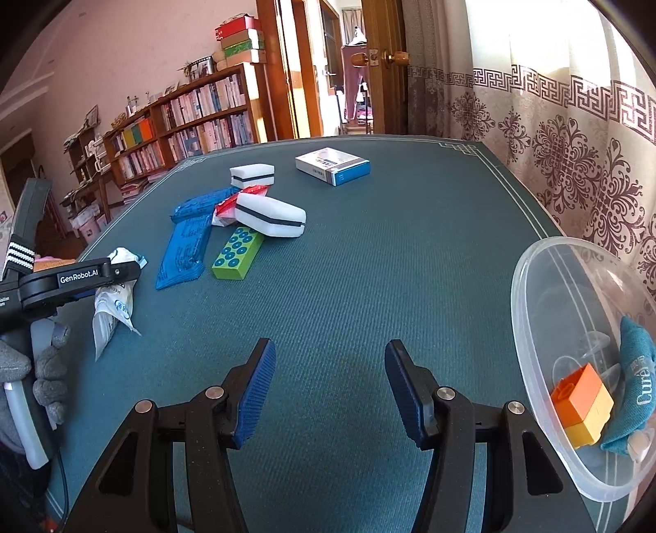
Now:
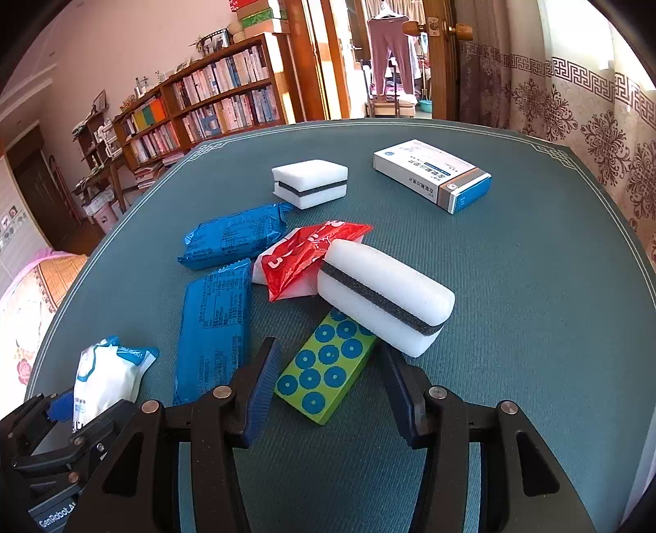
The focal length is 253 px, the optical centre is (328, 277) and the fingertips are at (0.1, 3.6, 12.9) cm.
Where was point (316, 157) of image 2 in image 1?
[259, 162]
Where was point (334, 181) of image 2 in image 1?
[265, 174]
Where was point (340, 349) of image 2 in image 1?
[242, 241]
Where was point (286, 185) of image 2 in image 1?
[236, 177]
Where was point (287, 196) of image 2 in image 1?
[237, 183]
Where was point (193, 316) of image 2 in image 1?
[177, 234]
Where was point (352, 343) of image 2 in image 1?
[247, 237]
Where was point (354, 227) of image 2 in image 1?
[260, 187]
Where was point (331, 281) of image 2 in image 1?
[239, 211]
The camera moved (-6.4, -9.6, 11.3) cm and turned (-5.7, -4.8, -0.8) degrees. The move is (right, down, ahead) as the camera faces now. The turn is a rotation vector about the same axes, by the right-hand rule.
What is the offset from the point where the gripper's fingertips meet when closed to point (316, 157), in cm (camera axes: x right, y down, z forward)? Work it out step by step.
Same point in image 1: (259, 162)
Lens distortion: too large to triangulate
Depth by eye ≈ 28.5 cm
Right of the camera ≈ -1.4 cm
Down from the camera ≈ -14.8 cm
From the fingertips = (right, down, depth) − fingertips = (-1.4, -14.8, 28.5) − (0.1, 3.6, 12.9) = (-1.5, -18.4, 15.6) cm
Is that point where the fingertips would close? no
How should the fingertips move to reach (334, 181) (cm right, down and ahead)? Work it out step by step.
Same point in image 1: (265, 174)
Lens distortion: too large to triangulate
Depth by eye ≈ 20.2 cm
Right of the camera ≈ 0.5 cm
Down from the camera ≈ -8.1 cm
From the fingertips = (right, down, depth) − fingertips = (0.5, -8.1, 20.2) − (0.1, 3.6, 12.9) = (0.4, -11.7, 7.3) cm
Is that point where the fingertips would close? no
